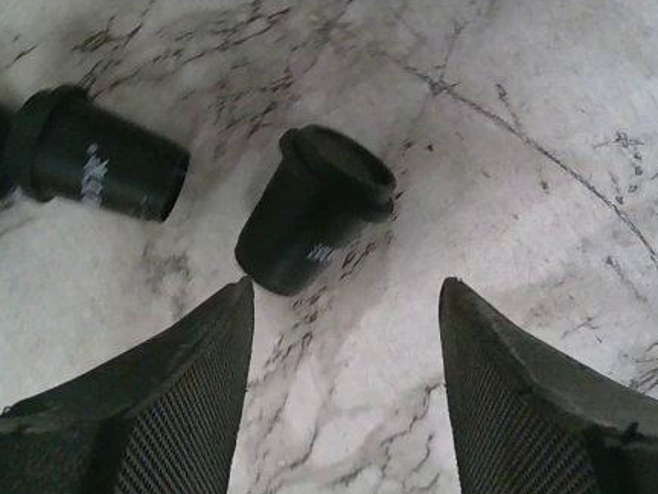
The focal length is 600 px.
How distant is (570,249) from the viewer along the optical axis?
0.574 ft

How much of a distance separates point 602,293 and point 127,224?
0.15m

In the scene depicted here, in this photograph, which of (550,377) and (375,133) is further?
(375,133)

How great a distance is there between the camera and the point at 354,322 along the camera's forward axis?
0.19 m

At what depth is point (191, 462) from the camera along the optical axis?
0.306 feet

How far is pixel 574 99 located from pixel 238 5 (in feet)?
0.34

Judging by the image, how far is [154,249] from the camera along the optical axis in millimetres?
198

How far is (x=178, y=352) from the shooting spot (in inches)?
3.87

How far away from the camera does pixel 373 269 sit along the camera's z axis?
0.19 metres

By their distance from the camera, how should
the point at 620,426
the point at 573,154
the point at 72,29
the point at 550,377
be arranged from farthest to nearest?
the point at 72,29 → the point at 573,154 → the point at 550,377 → the point at 620,426

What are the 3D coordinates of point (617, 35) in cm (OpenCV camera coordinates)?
(8.3, -6.0, 16.4)

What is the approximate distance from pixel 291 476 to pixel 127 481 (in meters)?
0.14

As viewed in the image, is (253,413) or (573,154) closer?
(573,154)

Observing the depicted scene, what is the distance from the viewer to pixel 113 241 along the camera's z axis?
0.20 metres

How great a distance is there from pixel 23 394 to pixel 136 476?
0.17m

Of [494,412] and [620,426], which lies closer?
[620,426]

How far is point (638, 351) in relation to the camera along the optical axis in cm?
17.6

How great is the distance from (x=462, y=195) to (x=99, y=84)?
12.1cm

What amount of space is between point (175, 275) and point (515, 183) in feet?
0.36

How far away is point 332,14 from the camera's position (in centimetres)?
17.7

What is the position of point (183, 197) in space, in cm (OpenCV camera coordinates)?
(-4.6, -1.6, 19.4)

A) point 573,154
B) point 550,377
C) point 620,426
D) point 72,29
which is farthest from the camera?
point 72,29

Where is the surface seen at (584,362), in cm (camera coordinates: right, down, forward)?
(7.7, 3.5, 17.9)
